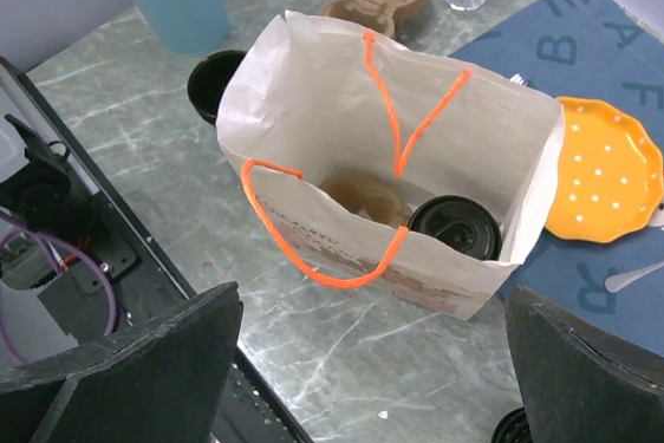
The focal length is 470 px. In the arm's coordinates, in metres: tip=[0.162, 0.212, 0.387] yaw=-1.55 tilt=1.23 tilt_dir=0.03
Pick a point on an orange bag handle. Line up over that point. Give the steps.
Orange bag handle: pixel (384, 261)
Where the gripper would land: (397, 378)
Gap right in the picture ≈ 0.001 m
Gap up in the picture ≈ 0.039 m
Picture right, in the arm's axes = (cos(yaw), sin(yaw)) = (cos(-1.55), sin(-1.55)) = (0.021, -1.000)
Picture up, in the arm's axes = (-sin(yaw), cos(yaw)) = (1.000, 0.021)
Move = gap right × picture right + gap up × picture up = 0.001 × (0.021, -1.000) + 0.039 × (1.000, 0.021) = (0.039, 0.000) m
Goal = tip + move = (0.162, 0.212) + (0.039, 0.000) = (0.201, 0.212) m
Length of the move = √(0.039² + 0.000²) = 0.039 m
Lined up already (within 0.02 m)? 0.039 ≥ 0.02, so no
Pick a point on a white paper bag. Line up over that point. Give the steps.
White paper bag: pixel (303, 108)
Where the gripper would land: (397, 378)
Gap right in the picture ≈ -0.073 m
Gap up in the picture ≈ 0.204 m
Picture right, in the arm's axes = (cos(yaw), sin(yaw)) = (cos(-1.55), sin(-1.55)) = (0.021, -1.000)
Picture up, in the arm's axes = (-sin(yaw), cos(yaw)) = (1.000, 0.021)
Move = gap right × picture right + gap up × picture up = -0.073 × (0.021, -1.000) + 0.204 × (1.000, 0.021) = (0.202, 0.077) m
Goal = tip + move = (0.162, 0.212) + (0.202, 0.077) = (0.364, 0.289) m
Length of the move = √(0.202² + 0.077²) = 0.216 m
Lined up already (within 0.02 m)? 0.216 ≥ 0.02, so no
